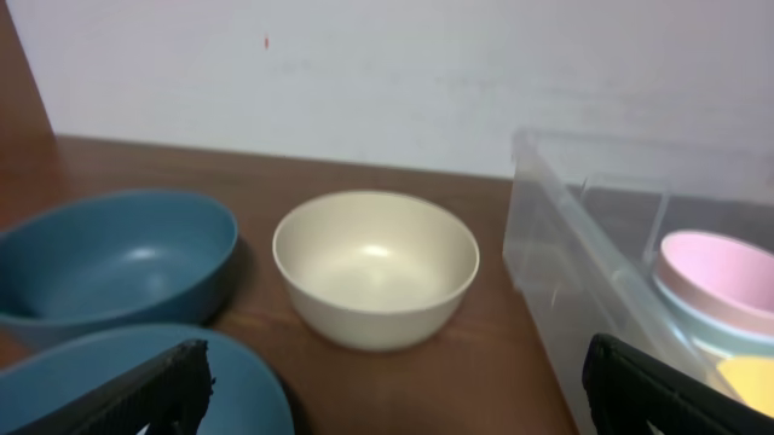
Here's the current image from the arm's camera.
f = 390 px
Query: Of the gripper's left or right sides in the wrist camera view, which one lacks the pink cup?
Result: Left.
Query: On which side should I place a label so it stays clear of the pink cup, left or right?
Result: Left.
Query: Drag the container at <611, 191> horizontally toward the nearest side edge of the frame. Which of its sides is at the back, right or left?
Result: Left.
